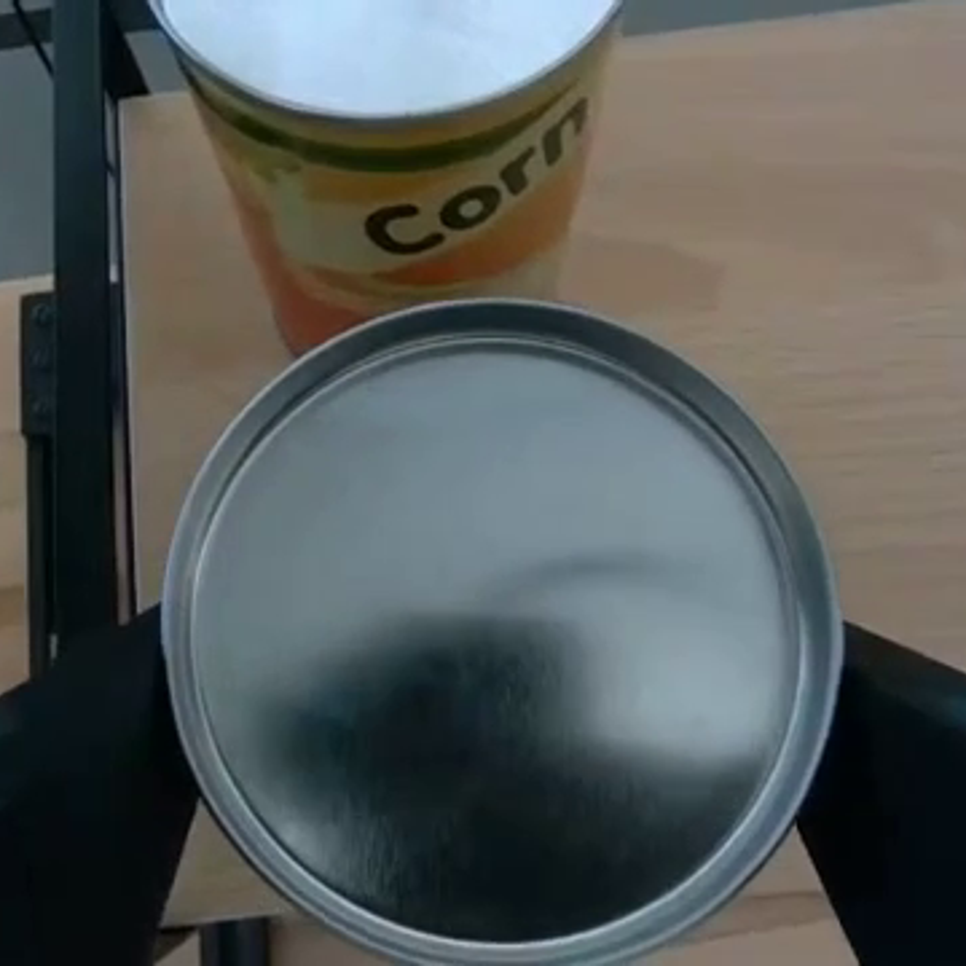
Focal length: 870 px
Query: Which of the corn can @ (387, 135) or the silver-topped can @ (497, 623) would a wiper moving downward from the image's top border reach sooner?
Result: the corn can
Query: If pixels are streamed from the bottom row upward, does the silver-topped can @ (497, 623) arrive after the corn can @ (387, 135)?
Result: no
